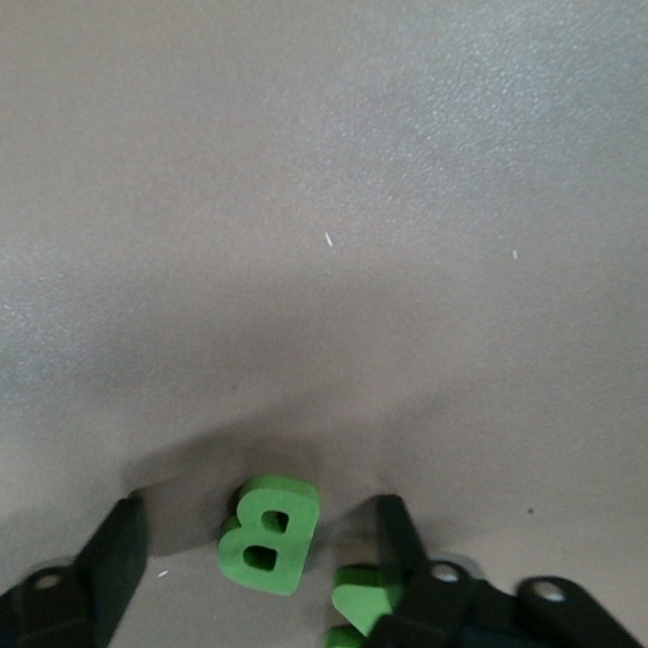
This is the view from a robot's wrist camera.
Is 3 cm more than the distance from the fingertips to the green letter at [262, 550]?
Yes.

